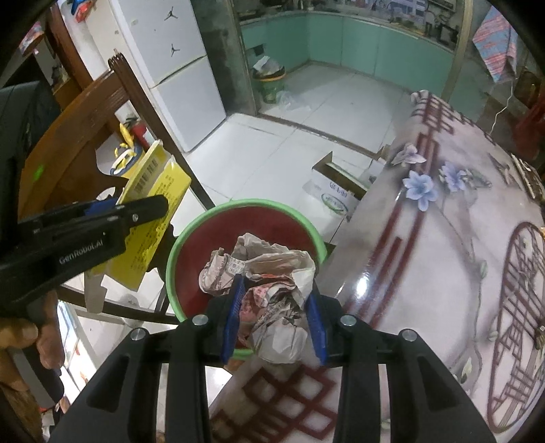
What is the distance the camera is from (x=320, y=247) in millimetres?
275

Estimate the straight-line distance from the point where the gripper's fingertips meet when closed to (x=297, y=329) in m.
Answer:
0.045

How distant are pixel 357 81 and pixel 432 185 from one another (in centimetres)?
217.7

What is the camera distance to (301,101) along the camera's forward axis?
60.36 inches

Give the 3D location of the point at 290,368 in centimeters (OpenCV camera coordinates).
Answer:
(1.6, 13.1, 16.5)

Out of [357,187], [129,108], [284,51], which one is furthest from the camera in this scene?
[284,51]

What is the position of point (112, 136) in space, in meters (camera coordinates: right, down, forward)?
(-1.949, -1.132, 1.797)

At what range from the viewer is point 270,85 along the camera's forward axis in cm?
140.2

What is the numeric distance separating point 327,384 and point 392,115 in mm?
1926

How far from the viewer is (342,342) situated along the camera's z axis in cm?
6.8

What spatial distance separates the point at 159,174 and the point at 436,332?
0.307 meters

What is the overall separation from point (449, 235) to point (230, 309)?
0.269m

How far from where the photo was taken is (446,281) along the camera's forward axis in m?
0.175

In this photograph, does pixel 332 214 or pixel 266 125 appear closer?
pixel 332 214

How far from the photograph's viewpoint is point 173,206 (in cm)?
15.6

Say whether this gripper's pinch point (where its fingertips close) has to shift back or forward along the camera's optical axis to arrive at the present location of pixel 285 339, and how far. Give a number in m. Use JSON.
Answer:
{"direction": "back", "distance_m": 0.042}

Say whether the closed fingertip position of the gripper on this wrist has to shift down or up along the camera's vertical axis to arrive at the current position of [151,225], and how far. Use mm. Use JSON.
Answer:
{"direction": "up", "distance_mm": 40}

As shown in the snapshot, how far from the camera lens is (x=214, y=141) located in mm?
1426

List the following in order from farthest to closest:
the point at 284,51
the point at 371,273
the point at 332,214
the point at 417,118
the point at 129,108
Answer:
the point at 284,51 → the point at 129,108 → the point at 332,214 → the point at 417,118 → the point at 371,273

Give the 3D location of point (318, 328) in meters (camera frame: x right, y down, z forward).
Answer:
(0.018, 0.040, 0.076)

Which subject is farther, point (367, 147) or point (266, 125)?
point (266, 125)

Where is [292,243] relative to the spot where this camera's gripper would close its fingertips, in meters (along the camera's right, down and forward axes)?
(0.032, -0.013, 0.220)

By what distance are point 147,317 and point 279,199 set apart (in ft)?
2.895

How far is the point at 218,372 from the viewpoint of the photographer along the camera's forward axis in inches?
30.69

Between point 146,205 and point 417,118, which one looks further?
point 417,118

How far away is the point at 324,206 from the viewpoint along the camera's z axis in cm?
107.6

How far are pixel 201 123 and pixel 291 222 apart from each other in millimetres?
1406
